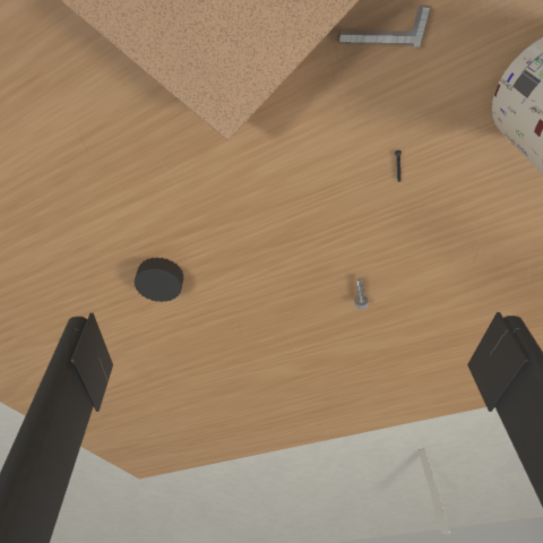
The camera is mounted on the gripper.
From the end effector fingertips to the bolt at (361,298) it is 0.311 metres.
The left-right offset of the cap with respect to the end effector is 0.100 metres left.
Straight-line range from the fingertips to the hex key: 0.227 metres.
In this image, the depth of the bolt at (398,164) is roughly 0.318 metres.
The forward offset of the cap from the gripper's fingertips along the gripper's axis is 0.210 metres.
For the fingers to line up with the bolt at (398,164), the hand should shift 0.100 metres right.
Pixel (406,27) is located 0.237 metres from the end effector's fingertips.
